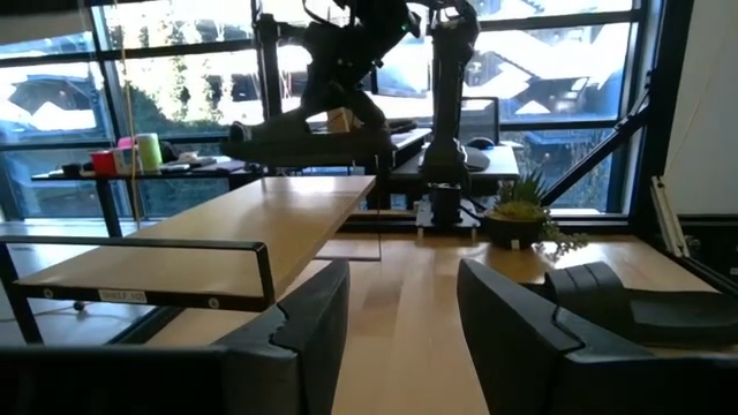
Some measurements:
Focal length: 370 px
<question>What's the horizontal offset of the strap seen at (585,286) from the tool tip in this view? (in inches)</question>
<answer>Maybe 8.2 inches to the right.</answer>
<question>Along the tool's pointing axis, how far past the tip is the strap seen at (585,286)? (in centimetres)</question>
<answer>Approx. 23.7 centimetres.</answer>
